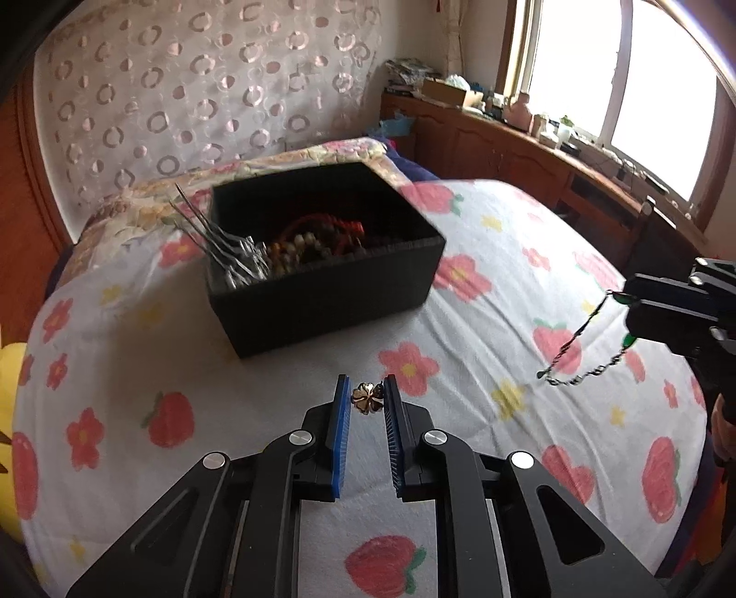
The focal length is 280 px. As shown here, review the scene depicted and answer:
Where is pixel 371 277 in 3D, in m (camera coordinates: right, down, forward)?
(0.002, -0.019, 0.148)

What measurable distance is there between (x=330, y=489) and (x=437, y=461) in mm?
31

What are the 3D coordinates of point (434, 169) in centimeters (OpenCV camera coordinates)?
(42.7, -92.6, 161.9)

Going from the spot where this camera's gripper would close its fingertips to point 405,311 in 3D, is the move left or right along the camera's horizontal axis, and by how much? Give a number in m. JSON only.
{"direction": "right", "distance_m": 0.025}

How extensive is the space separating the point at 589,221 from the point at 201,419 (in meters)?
1.387

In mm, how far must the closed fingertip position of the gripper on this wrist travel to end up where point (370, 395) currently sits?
12

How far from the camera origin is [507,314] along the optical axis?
7.67 inches

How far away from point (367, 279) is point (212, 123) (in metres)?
1.932

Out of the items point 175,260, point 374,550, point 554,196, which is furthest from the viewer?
point 554,196

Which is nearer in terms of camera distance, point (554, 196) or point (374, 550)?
point (374, 550)

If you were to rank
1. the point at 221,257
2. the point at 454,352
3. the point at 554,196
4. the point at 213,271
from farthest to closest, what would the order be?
the point at 554,196 → the point at 454,352 → the point at 221,257 → the point at 213,271

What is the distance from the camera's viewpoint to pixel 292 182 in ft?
0.673

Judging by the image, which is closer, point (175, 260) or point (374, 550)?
point (374, 550)

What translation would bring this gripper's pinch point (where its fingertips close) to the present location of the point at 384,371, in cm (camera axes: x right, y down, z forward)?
(1.0, -0.1, 2.8)

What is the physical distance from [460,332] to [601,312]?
17.4cm

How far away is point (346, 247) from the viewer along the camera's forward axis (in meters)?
0.173

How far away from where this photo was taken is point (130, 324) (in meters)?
0.159

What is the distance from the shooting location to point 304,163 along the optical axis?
102.9 centimetres

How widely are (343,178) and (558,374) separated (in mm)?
226

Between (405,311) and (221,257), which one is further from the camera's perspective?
(405,311)

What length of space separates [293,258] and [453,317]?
0.117 meters

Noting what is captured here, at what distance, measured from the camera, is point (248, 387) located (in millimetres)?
143

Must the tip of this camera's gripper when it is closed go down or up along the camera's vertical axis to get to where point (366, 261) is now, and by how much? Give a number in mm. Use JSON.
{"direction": "up", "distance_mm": 60}

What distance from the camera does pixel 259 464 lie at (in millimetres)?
65

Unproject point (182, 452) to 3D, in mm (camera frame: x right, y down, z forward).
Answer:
(-98, 74, 113)

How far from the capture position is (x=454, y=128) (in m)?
1.341

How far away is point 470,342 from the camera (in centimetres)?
17.5
